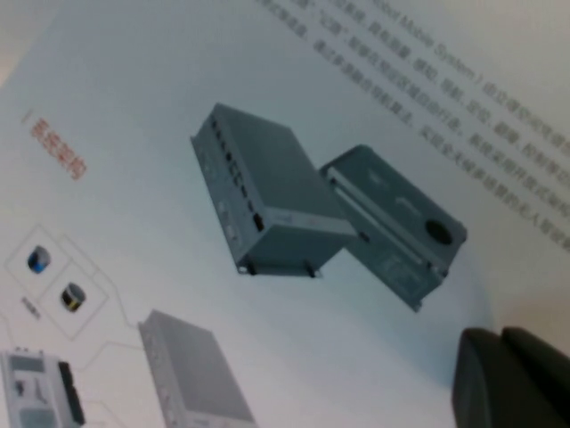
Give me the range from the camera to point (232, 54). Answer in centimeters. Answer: 15.1 centimetres
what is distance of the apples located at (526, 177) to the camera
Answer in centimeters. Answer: Apples not visible
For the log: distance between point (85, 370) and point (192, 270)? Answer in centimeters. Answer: 4.1 centimetres
